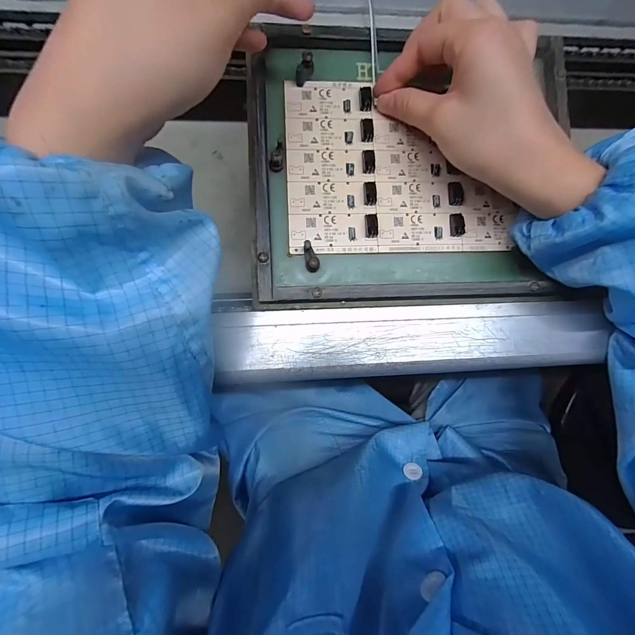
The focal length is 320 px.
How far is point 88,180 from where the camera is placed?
0.115 m

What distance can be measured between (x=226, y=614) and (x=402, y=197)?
307mm

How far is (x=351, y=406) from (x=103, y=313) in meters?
0.384

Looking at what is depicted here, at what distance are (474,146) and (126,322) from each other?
0.697 ft

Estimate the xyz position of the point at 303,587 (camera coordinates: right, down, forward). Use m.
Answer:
(-0.008, 0.178, 0.214)

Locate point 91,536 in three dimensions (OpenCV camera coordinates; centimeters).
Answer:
(-10.9, 10.6, 16.3)

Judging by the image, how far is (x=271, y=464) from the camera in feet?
1.428

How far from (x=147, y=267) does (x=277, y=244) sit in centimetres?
10.0

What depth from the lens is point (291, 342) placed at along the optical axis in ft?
0.733

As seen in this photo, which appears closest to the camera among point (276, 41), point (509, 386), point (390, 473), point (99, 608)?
point (99, 608)

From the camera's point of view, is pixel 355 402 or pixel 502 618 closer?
pixel 502 618

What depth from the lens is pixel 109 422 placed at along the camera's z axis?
6.40 inches

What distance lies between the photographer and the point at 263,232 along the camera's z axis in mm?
226

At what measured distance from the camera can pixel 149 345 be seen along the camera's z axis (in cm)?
14.7

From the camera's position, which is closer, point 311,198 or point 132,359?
point 132,359

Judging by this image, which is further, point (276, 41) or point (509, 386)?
point (509, 386)

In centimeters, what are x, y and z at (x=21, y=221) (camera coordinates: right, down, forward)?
(-9.9, -3.2, 11.4)

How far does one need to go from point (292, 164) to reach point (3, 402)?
0.210m

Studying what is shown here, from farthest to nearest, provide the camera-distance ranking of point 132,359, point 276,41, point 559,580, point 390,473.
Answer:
point 390,473 → point 276,41 → point 559,580 → point 132,359

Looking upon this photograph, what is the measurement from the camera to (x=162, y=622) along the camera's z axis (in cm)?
17.3

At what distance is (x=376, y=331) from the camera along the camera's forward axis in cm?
22.6

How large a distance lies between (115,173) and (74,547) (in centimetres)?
17.0

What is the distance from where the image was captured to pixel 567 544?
0.679ft
